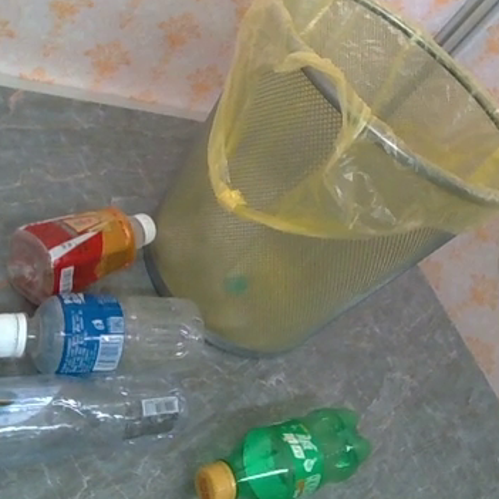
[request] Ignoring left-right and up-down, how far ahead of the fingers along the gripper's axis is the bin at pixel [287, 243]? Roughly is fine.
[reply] About 303mm
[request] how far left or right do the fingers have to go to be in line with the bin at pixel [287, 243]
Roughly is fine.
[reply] Right: 22mm
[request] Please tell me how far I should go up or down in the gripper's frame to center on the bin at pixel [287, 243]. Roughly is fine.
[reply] Down: 144mm
